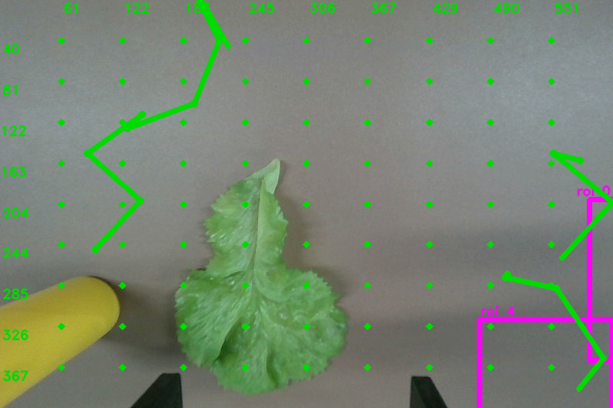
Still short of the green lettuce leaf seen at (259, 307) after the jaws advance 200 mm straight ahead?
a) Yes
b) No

b

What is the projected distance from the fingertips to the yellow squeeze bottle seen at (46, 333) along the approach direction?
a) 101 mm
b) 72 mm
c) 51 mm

c

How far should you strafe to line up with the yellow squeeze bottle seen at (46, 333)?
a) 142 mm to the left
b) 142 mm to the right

a

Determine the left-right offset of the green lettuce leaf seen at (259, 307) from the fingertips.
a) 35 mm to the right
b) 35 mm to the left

b

